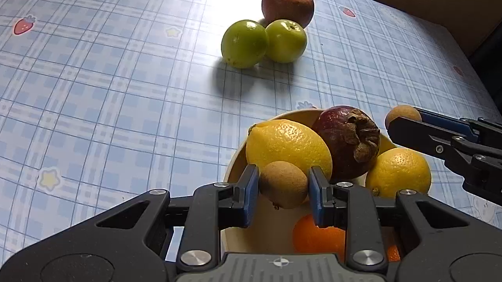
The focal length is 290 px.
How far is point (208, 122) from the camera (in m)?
0.242
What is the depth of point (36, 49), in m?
0.206
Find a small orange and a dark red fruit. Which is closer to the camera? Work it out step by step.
Small orange: at (310, 238), depth ≈ 17.8 cm
Dark red fruit: at (349, 133), depth ≈ 21.4 cm
Depths: 17.8 < 21.4
Closer: small orange
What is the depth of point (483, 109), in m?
0.475
